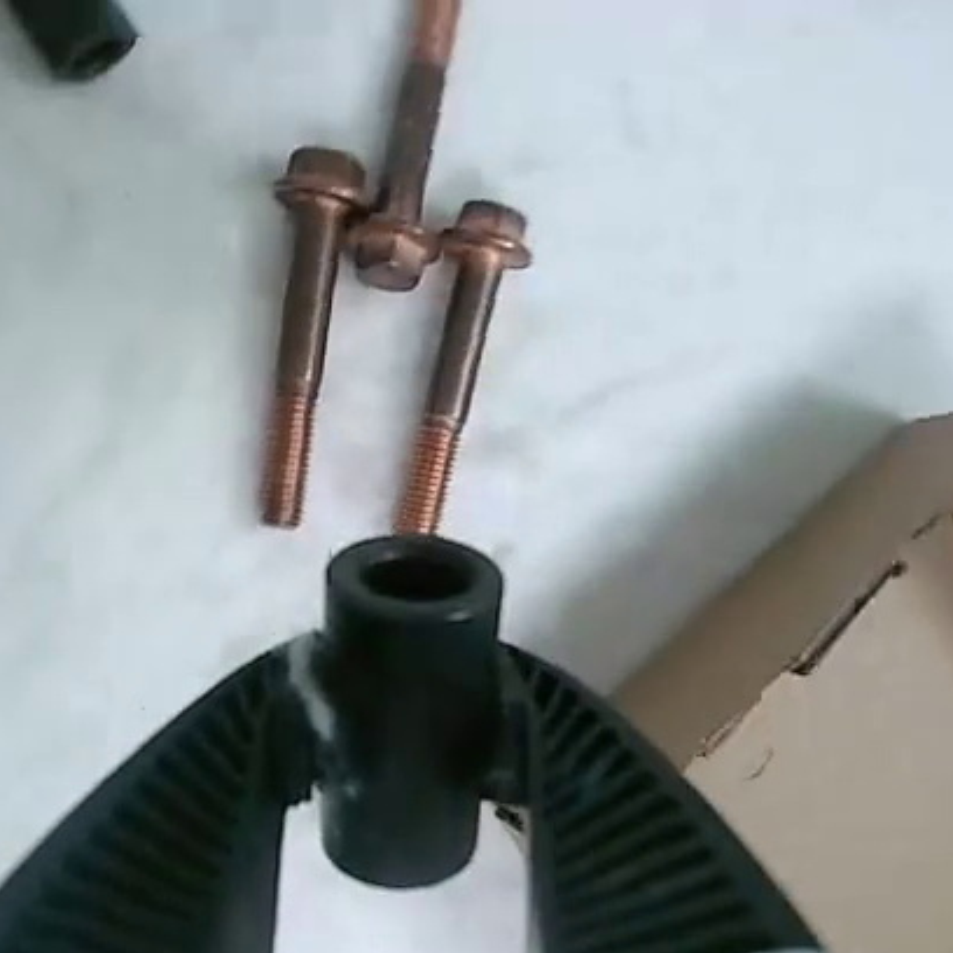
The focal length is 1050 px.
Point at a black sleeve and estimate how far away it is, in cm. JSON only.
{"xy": [407, 750], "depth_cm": 11.5}
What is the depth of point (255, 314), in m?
0.217
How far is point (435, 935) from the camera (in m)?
0.226
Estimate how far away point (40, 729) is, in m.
0.202
